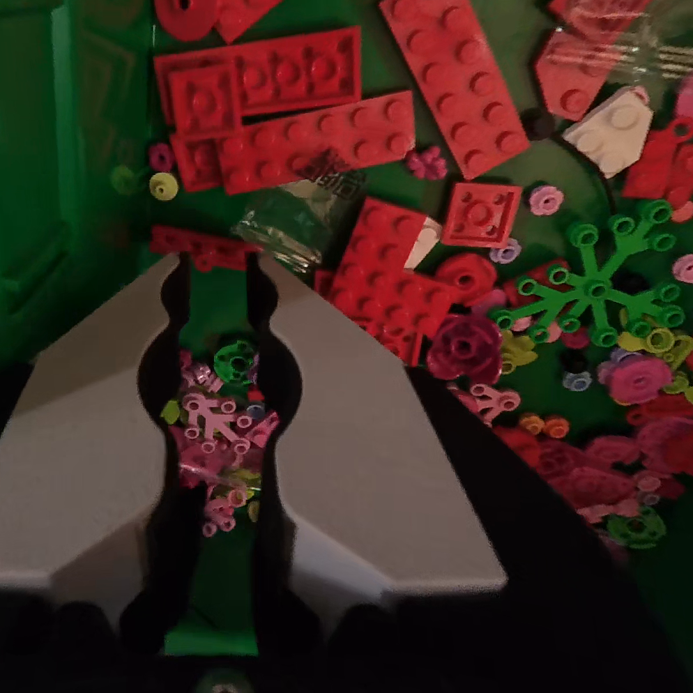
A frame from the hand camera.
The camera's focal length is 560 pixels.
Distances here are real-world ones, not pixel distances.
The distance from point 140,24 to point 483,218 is 100 mm.
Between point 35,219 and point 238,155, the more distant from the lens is point 238,155.
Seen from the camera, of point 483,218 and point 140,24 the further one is point 483,218.
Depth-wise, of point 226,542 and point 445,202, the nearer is point 445,202.
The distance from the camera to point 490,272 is 169 mm.
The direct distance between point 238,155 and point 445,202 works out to 57 mm.
